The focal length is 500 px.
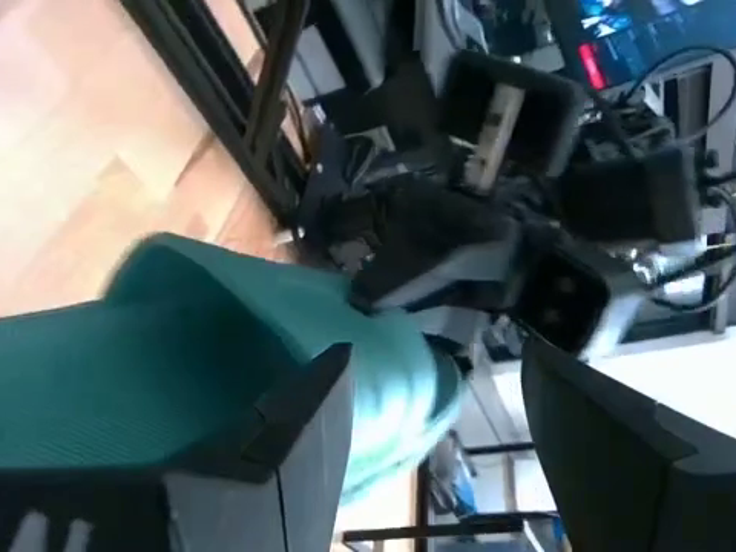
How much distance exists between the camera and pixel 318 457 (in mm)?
75

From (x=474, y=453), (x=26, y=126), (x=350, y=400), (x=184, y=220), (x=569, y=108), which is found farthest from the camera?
(x=474, y=453)

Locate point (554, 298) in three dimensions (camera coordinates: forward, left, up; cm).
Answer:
(22.5, -8.6, -1.0)

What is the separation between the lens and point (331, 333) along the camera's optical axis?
0.522ft

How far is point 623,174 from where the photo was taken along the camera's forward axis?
24.9 cm

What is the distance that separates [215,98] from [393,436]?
0.36m

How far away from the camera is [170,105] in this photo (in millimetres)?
395

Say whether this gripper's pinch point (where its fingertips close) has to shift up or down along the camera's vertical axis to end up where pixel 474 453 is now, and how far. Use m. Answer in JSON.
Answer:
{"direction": "down", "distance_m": 1.398}

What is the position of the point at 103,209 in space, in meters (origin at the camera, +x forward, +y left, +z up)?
(0.316, 0.163, 0.041)

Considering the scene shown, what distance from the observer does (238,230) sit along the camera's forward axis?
1.458 ft

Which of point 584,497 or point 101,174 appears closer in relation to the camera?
point 584,497

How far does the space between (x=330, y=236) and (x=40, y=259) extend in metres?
0.29

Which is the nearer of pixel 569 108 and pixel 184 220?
pixel 569 108

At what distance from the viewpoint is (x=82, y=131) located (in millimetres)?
314

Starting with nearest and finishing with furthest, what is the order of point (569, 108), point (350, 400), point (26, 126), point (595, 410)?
point (595, 410) → point (350, 400) → point (569, 108) → point (26, 126)

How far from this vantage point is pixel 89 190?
1.014ft

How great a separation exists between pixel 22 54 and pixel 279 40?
6.40 inches

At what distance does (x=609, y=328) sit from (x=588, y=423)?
0.16 m

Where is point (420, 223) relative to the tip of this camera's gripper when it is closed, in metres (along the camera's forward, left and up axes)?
(0.108, -0.006, 0.042)

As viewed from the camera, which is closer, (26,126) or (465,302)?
(465,302)

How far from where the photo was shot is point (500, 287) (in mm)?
220

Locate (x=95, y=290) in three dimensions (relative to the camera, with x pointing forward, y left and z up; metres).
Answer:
(0.299, 0.158, -0.009)

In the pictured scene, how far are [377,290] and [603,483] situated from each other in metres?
0.12

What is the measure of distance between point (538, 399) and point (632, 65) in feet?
2.81

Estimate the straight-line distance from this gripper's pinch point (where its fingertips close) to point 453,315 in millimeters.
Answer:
108

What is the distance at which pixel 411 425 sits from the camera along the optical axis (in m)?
0.16

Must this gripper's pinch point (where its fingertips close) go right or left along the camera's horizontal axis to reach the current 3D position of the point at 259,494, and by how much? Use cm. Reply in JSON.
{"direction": "left", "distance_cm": 2.8}
